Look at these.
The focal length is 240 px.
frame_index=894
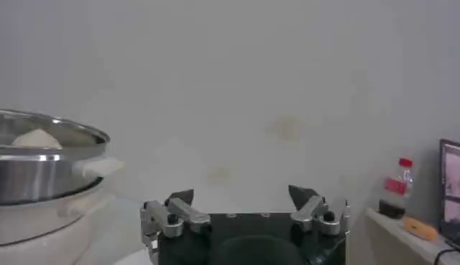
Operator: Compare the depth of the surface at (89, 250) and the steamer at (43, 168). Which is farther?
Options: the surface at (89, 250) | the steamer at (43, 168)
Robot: the surface at (89, 250)
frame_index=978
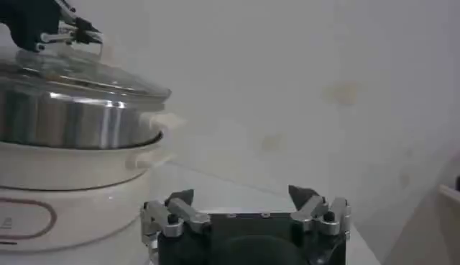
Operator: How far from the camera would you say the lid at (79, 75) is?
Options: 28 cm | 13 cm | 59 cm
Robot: 28 cm
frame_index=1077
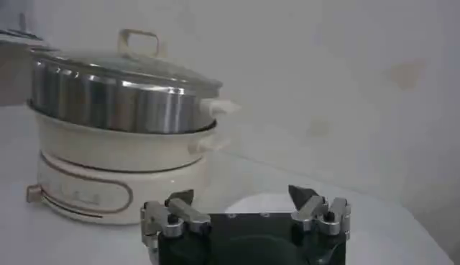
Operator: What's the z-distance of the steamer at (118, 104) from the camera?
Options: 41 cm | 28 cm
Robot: 28 cm
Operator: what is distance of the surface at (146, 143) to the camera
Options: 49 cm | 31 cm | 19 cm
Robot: 31 cm
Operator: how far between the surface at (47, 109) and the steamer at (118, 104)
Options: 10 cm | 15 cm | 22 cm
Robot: 10 cm
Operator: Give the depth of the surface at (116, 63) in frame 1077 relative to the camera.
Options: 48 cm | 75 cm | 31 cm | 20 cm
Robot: 31 cm
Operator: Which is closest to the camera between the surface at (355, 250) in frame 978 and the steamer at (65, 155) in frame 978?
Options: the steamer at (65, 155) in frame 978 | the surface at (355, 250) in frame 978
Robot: the steamer at (65, 155) in frame 978
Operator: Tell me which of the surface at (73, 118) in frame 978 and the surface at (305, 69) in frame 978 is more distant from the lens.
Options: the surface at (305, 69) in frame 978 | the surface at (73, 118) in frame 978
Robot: the surface at (305, 69) in frame 978
